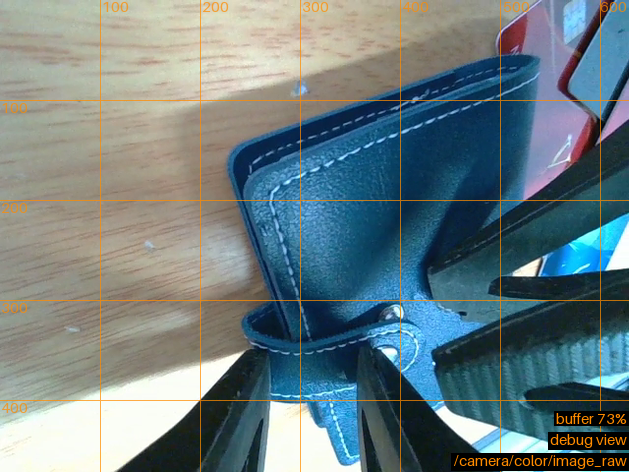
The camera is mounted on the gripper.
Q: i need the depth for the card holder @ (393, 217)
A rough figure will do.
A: 8 centimetres.
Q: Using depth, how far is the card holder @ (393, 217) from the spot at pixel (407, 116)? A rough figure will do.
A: 2 centimetres.
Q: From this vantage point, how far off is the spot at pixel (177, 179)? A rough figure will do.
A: 7 centimetres.
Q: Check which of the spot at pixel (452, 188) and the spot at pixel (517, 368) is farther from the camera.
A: The spot at pixel (452, 188).
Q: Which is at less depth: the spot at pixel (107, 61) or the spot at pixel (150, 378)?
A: The spot at pixel (107, 61).
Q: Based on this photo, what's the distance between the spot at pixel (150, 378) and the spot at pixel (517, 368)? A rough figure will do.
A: 8 centimetres.
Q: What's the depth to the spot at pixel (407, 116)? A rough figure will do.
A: 7 centimetres.
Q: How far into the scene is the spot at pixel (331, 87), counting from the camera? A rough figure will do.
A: 8 centimetres.
